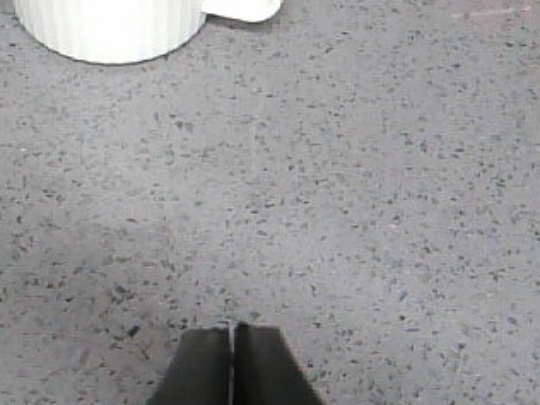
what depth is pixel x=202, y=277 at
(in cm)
25.6 cm
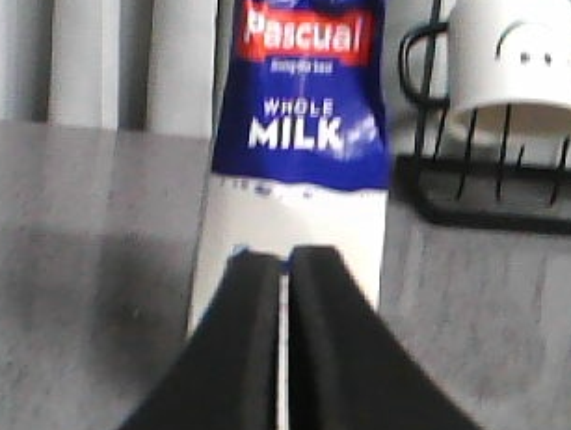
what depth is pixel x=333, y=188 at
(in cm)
34.2 cm
